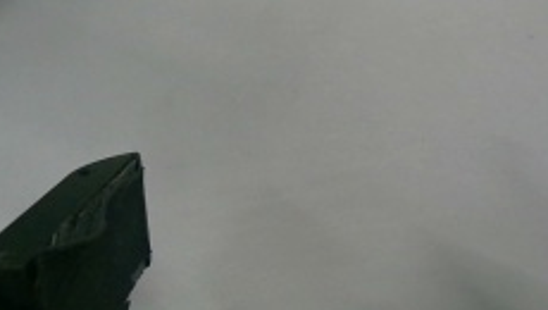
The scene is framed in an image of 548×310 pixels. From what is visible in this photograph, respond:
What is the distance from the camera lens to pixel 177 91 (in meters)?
0.141

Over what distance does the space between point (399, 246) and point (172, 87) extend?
72 mm

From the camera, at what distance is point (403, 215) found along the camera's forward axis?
124mm

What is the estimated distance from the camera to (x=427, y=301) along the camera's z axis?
4.54 inches

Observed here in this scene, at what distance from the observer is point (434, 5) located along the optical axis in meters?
0.154

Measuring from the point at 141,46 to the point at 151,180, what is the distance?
0.041 meters

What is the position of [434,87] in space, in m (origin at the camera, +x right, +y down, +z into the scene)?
(0.045, -0.019, 0.141)

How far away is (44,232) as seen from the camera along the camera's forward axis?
0.069m

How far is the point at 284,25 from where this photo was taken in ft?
0.496

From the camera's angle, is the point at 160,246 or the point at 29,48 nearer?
the point at 160,246

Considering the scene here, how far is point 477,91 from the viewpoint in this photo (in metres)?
0.140

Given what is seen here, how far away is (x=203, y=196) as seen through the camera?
12.8cm

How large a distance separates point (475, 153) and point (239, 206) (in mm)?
62

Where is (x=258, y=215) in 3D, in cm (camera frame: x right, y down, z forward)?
(-0.3, 1.5, 12.5)

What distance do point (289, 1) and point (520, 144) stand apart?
7.8 cm

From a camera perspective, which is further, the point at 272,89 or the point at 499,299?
the point at 272,89

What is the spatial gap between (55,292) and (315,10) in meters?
0.113

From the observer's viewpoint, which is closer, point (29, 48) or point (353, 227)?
point (353, 227)

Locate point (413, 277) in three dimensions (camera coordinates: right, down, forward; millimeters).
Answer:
(32, 28, 118)

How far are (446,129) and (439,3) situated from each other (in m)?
0.045

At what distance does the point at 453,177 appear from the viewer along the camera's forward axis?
0.129m
